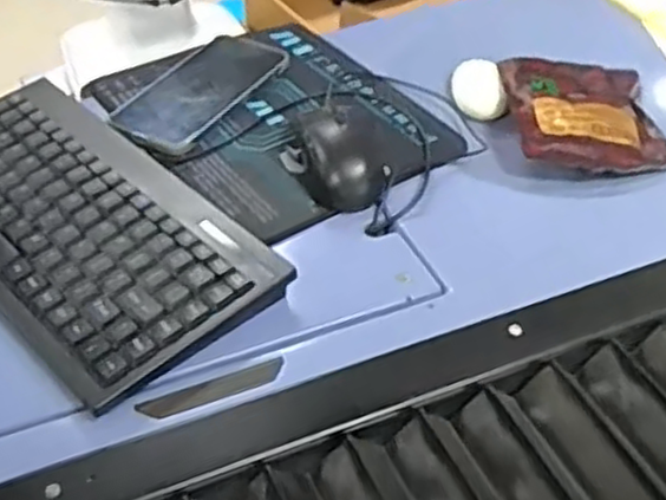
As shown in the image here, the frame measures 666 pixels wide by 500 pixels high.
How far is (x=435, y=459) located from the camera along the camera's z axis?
18.08 inches

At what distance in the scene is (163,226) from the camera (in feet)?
1.75

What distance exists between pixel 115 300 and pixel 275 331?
0.10 metres

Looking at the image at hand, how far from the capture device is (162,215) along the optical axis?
0.54 metres

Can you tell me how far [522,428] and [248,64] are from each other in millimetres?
388

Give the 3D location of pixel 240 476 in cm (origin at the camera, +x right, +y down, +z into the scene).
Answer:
(-4.8, 11.8, 43.8)

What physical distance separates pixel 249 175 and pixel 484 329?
0.698 feet

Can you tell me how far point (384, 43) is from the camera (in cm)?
76.1

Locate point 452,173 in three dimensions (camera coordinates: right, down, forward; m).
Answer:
(0.089, -0.057, 0.635)

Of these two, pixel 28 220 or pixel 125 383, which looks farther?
pixel 28 220

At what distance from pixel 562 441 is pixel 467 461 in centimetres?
5.6

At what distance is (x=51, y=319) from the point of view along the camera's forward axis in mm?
481

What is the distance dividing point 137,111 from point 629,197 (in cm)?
37.7

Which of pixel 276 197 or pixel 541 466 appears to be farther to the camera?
pixel 276 197

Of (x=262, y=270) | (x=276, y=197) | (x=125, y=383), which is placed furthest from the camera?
(x=276, y=197)

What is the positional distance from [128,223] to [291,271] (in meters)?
0.11

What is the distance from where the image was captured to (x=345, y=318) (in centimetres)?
51.9

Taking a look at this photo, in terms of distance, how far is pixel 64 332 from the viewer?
1.552 feet

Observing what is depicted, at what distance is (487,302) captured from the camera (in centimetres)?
53.5

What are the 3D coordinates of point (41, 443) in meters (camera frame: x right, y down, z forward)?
(-0.155, 0.103, 0.442)

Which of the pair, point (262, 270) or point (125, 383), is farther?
point (262, 270)

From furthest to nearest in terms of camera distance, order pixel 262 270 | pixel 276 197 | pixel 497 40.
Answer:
pixel 497 40 > pixel 276 197 > pixel 262 270

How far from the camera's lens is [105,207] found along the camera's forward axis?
54.6cm
